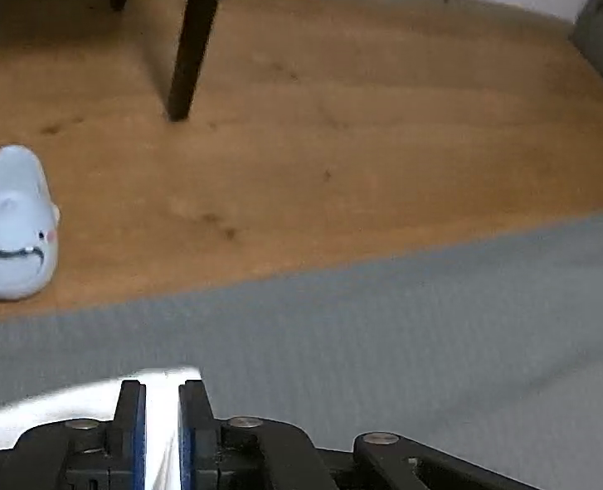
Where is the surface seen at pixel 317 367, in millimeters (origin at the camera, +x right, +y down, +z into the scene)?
(8, 53, 270)

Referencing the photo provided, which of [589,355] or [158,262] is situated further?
[158,262]

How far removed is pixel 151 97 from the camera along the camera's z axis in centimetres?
105.4

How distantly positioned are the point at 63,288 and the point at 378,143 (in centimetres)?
67.6

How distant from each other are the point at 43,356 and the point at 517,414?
0.23m

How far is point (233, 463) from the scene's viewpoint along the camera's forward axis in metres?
0.10

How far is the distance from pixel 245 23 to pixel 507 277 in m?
1.10

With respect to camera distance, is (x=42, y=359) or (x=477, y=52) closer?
(x=42, y=359)

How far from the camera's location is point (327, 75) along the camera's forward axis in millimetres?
1282

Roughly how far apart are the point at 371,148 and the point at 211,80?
324 millimetres

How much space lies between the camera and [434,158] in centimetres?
123.8

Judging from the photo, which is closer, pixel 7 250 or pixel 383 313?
pixel 383 313

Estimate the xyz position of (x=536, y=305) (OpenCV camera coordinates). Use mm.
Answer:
(142, 35, 356)

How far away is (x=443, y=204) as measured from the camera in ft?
3.81

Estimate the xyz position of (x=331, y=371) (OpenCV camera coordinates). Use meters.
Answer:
(0.014, 0.055, 0.272)

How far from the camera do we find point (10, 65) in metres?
0.98

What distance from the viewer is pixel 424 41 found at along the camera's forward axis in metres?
1.55

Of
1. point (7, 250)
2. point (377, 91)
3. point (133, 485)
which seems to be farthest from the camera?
point (377, 91)

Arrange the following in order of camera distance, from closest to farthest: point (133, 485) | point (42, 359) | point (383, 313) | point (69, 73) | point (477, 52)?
point (133, 485)
point (42, 359)
point (383, 313)
point (69, 73)
point (477, 52)

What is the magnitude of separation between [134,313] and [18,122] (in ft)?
2.56

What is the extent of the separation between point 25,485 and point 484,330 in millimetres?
287

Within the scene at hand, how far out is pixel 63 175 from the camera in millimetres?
879

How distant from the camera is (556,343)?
0.34 meters
